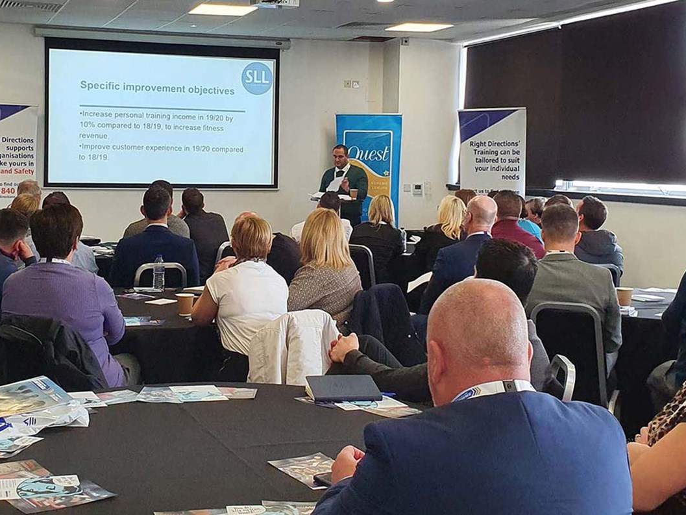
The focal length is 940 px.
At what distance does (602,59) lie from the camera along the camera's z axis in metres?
9.58

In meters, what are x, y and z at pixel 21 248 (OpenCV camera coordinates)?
(-1.64, -0.05, 4.78)

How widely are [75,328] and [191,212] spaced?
385cm

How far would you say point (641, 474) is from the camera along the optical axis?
87.4 inches

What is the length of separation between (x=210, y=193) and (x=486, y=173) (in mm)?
3496

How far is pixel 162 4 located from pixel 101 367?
20.7 ft

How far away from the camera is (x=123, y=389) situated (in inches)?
121

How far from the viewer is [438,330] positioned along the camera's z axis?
5.75ft

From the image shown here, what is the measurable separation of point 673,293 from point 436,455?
5065 mm

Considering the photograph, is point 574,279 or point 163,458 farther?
point 574,279

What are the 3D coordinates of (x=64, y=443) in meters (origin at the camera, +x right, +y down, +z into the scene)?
(-0.73, 0.49, 2.47)

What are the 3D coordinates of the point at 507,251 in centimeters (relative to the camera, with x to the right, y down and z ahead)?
(63, -3, 363)

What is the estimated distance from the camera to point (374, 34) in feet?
38.0

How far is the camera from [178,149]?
11660 millimetres

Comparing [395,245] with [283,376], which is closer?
[283,376]

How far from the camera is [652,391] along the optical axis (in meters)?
4.55

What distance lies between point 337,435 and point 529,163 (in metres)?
8.71

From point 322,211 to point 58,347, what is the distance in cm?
186

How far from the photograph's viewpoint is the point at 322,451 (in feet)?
8.08

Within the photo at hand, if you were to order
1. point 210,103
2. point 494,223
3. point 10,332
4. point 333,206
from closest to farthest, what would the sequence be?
point 10,332
point 494,223
point 333,206
point 210,103

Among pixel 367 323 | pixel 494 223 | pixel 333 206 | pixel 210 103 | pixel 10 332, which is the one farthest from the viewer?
pixel 210 103

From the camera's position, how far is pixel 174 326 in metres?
4.55

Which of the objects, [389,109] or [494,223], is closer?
[494,223]
